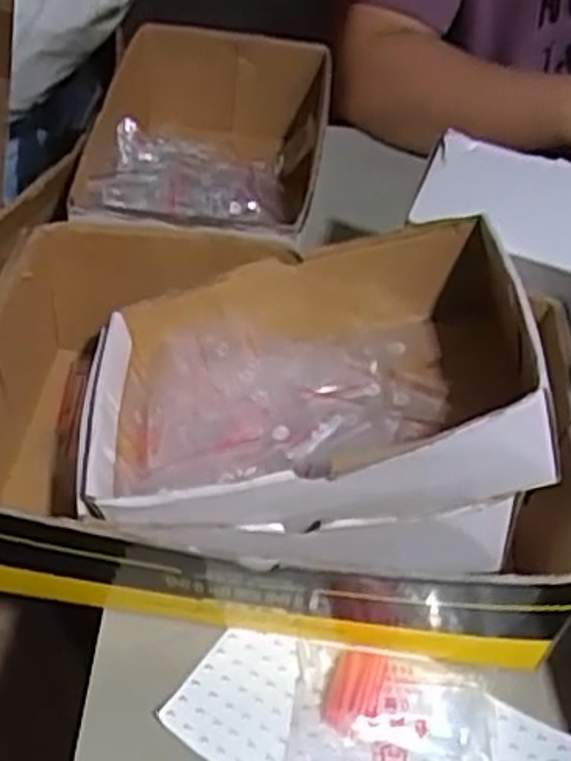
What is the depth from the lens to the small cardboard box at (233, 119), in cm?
73.4
